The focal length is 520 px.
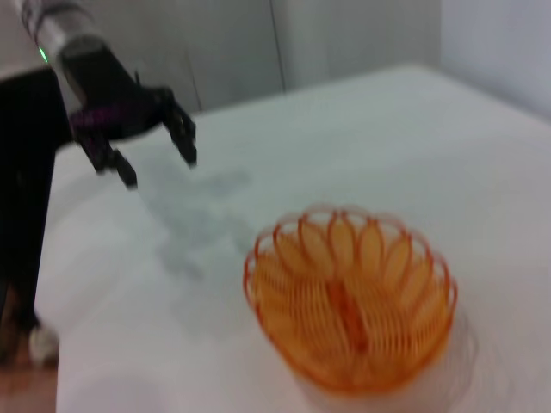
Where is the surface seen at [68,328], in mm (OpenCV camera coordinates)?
(-178, 101, 441)

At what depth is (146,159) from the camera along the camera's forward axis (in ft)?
2.355

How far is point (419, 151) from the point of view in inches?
25.62

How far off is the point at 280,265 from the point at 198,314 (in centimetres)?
8.2

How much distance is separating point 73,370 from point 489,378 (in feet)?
0.987

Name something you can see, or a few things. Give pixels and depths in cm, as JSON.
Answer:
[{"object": "basket", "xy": [349, 297], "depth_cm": 40.0}]

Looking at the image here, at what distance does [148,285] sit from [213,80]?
1730mm

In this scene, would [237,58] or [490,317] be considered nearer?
[490,317]

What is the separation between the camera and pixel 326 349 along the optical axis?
1.168 ft

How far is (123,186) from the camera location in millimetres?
655

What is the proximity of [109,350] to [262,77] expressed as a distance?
75.34 inches

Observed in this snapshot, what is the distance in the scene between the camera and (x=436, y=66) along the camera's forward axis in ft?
3.113

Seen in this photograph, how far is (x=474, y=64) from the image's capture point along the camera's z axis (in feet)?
2.737

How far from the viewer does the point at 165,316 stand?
17.34 inches

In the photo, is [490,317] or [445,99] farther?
[445,99]

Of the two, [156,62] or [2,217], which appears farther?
[156,62]

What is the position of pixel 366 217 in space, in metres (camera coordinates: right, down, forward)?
(0.087, 0.010, 0.536)

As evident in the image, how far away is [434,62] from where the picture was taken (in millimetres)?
997
